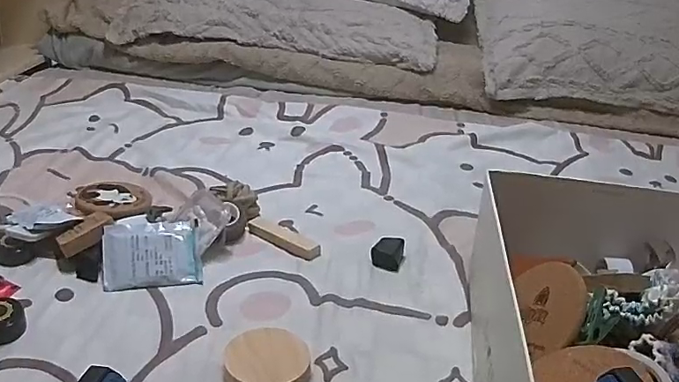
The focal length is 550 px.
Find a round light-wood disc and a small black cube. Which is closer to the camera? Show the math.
Round light-wood disc: pixel (262, 363), depth ≈ 39.2 cm
Small black cube: pixel (390, 250), depth ≈ 53.6 cm
Comparison: 39.2 < 53.6
Closer: round light-wood disc
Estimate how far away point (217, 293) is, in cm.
48.5
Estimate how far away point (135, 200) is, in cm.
61.7
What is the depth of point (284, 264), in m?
0.535
